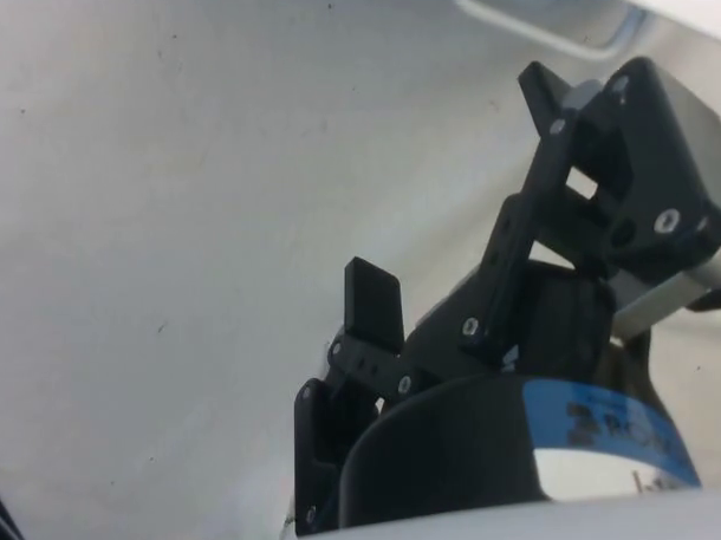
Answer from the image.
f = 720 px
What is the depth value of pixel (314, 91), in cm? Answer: 54.5
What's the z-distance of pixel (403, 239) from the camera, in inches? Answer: 24.2
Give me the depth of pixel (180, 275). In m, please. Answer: 0.627
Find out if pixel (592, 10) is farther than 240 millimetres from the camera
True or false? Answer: true
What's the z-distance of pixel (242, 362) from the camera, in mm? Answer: 680
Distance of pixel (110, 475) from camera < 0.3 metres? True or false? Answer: false
